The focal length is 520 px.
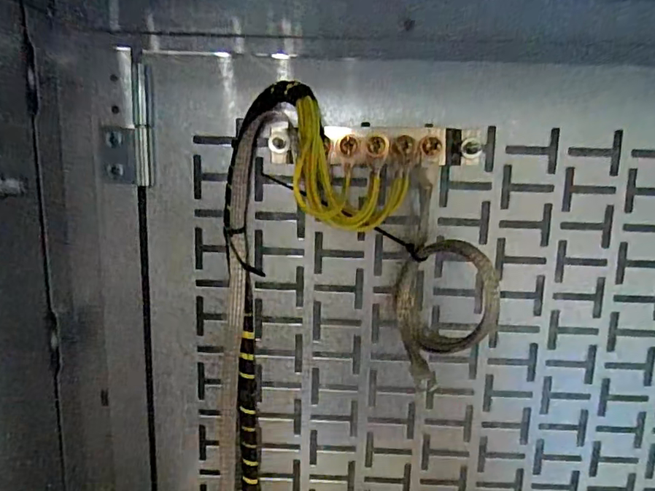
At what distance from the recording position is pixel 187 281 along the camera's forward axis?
1.209 feet

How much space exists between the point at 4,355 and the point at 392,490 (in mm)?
317

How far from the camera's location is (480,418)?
0.38 meters

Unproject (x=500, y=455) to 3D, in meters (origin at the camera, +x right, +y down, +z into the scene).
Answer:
(0.129, 0.157, 0.387)

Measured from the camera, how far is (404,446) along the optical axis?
38.6cm

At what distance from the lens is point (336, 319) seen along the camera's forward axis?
0.37 meters

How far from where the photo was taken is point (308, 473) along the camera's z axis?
0.39m

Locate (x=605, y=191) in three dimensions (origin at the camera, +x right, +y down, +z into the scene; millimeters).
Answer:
(189, -36, 352)

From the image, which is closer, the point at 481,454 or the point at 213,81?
the point at 213,81

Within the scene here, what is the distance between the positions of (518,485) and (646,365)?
0.13 m

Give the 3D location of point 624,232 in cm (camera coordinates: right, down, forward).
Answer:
(20.2, -0.9, 35.3)

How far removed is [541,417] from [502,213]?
0.15 meters

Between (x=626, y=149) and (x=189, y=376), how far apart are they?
34.5 cm

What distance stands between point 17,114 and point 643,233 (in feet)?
1.46

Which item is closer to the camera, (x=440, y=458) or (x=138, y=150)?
(x=138, y=150)

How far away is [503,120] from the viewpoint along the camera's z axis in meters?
0.34

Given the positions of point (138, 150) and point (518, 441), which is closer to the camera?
point (138, 150)

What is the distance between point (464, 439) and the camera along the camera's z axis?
38.2cm

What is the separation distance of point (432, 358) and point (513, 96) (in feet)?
0.62

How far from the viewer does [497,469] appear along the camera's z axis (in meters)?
0.39

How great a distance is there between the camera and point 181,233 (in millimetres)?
362
